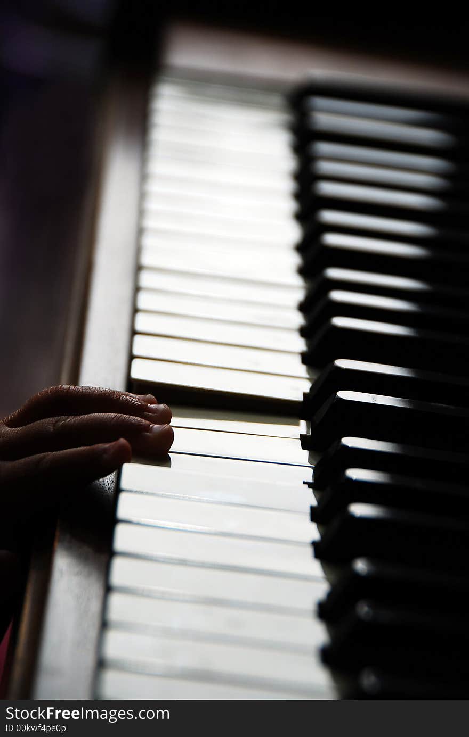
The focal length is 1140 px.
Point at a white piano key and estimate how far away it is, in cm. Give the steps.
Location: (214, 660)
Opposite edges: (101, 645), (329, 676)
Size in the image = sqrt((329 - 101)**2 + (676 - 645)**2) = 230 px
Actual size ~ 5.0 cm
Depth = focal length * actual size / size in the image = 1140 * 5.0 / 230 = 24.8 cm
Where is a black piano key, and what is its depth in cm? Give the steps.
Location: (381, 110)
Opposite edges: (301, 100), (467, 121)
Size in the image = sqrt((467 - 301)**2 + (121 - 100)**2) = 167 px
Actual size ~ 6.0 cm
Depth = focal length * actual size / size in the image = 1140 * 6.0 / 167 = 41.0 cm
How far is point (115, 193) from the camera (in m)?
0.368
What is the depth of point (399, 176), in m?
0.382
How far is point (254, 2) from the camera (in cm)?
45.6
